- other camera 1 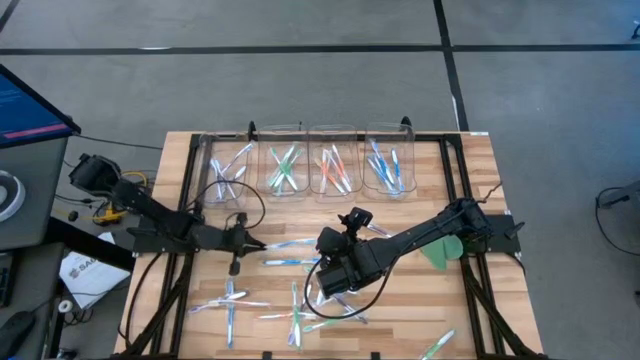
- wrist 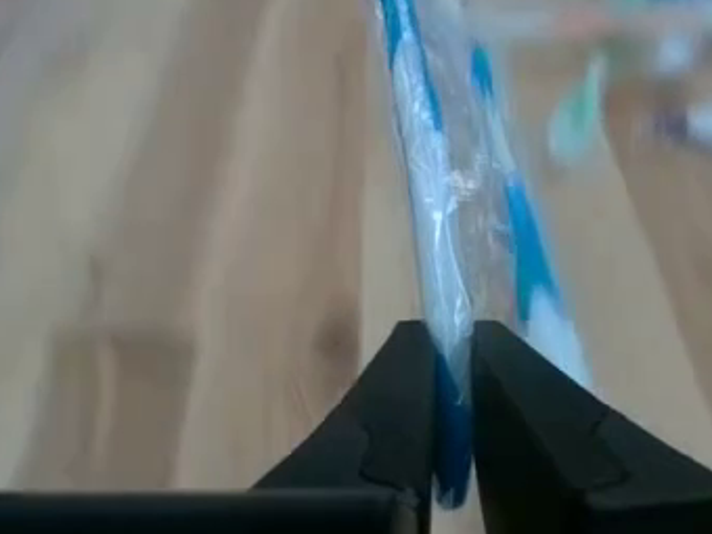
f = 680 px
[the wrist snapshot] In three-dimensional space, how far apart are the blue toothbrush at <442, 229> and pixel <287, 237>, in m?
0.106 m

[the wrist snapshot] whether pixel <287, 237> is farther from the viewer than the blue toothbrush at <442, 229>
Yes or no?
yes

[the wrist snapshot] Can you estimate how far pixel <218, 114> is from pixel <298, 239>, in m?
0.073 m

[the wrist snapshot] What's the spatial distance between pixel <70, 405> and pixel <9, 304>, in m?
0.041 m

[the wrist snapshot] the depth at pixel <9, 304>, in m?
0.196 m

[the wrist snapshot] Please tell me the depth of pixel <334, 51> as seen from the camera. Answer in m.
0.279 m

